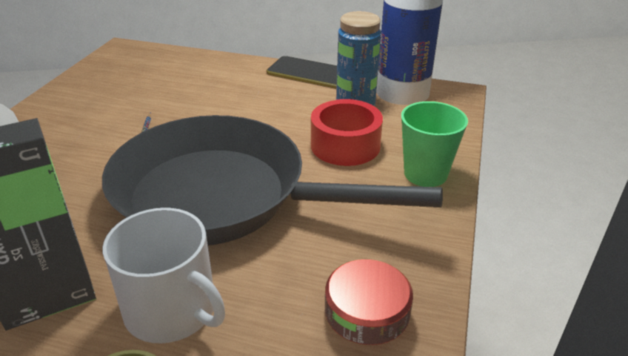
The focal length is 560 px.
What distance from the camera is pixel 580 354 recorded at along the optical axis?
1089 mm

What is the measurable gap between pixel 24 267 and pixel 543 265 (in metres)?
1.681

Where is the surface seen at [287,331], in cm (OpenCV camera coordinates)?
(-2.5, 14.7, 54.0)

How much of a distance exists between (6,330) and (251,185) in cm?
31.2

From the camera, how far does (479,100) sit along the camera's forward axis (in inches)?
35.90

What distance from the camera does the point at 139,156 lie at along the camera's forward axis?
73.3 centimetres

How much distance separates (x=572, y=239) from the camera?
6.351 feet

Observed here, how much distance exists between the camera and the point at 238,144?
0.778 m

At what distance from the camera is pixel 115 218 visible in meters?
0.671

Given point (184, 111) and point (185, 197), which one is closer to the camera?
point (185, 197)

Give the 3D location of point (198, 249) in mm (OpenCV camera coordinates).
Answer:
(-103, 64, 501)

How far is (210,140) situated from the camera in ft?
2.561

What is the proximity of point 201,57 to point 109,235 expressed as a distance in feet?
1.939

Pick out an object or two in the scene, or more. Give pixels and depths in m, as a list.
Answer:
- phone (304, 71): 0.974 m
- pan (229, 176): 0.734 m
- can (368, 302): 0.524 m
- box (35, 233): 0.497 m

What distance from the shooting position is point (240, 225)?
0.607m

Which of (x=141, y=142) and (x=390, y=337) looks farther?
(x=141, y=142)

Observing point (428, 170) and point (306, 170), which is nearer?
point (428, 170)

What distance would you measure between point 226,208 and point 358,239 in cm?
16.6
